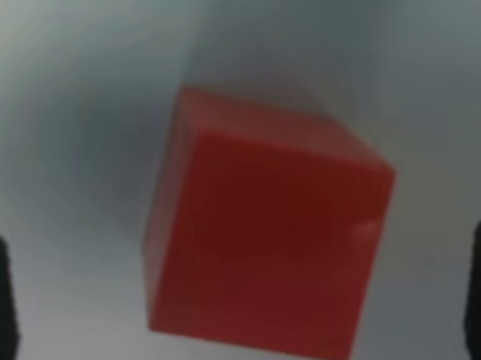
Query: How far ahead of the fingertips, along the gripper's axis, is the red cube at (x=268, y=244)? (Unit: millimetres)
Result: 21 millimetres
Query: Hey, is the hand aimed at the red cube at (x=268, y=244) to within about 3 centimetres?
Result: yes
